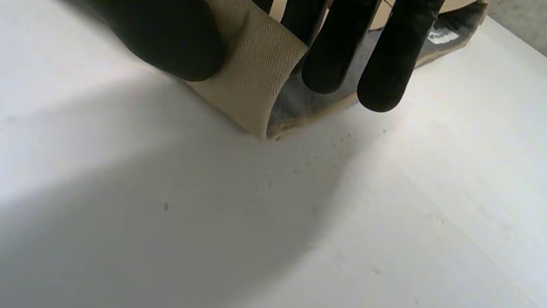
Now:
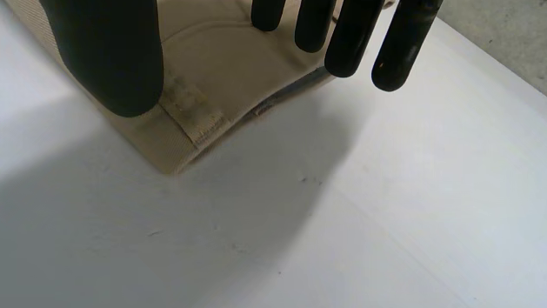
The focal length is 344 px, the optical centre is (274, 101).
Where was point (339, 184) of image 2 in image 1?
[461, 225]
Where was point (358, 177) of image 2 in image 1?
[478, 219]
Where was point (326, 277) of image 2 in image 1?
out of view
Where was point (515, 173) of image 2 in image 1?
out of view
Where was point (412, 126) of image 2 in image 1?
[527, 172]
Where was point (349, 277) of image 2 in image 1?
out of view
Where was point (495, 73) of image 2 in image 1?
out of view
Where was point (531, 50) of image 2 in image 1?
out of view
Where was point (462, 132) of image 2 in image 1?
out of view
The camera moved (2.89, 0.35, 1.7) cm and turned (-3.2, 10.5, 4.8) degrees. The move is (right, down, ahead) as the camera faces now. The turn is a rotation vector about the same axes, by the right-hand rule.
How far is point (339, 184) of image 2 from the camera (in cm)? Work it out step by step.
Match in image 1: (461, 225)
Lens distortion: small
Corrected for the turn = (461, 225) rotated by (3.2, -10.5, -4.8) degrees = (392, 183)
Shift in x = 392 - 339 = 53 px
Pixels from centre = 392 - 274 = 118 px
Depth = (focal length · move right - pixels from centre · move ahead) / shift = (344 · 2.89 - 118 · 1.7) / 53 = (994.16 - 200.6) / 53 = 793.56 / 53 = 15.0 cm
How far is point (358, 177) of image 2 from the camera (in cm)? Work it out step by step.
Match in image 1: (478, 219)
Lens distortion: small
Corrected for the turn = (478, 219) rotated by (3.2, -10.5, -4.8) degrees = (405, 176)
Shift in x = 405 - 358 = 47 px
Pixels from centre = 405 - 274 = 131 px
Depth = (focal length · move right - pixels from centre · move ahead) / shift = (344 · 2.89 - 131 · 1.7) / 47 = (994.16 - 222.7) / 47 = 771.46 / 47 = 16.4 cm
